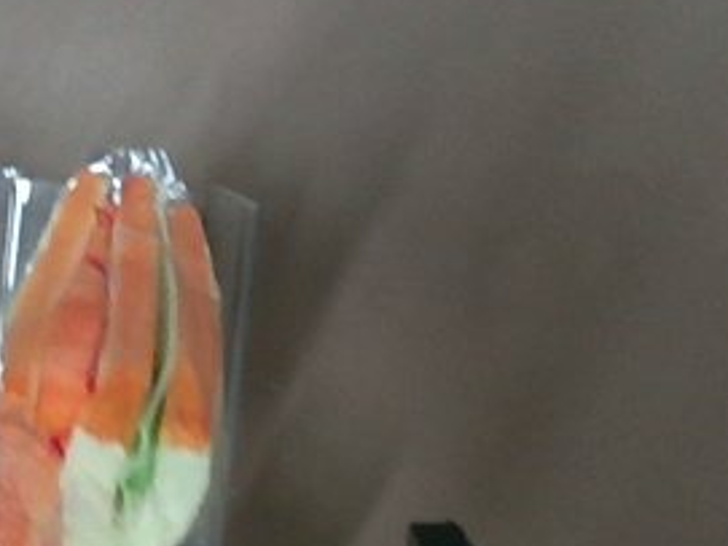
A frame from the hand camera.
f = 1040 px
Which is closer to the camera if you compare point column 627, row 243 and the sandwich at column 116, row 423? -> the sandwich at column 116, row 423
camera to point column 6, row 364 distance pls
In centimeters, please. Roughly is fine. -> 22 cm
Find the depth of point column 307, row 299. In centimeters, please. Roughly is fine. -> 48 cm
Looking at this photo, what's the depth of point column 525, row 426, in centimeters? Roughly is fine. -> 51 cm
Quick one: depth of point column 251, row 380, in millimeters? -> 479 mm
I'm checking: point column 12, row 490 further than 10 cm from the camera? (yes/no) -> yes
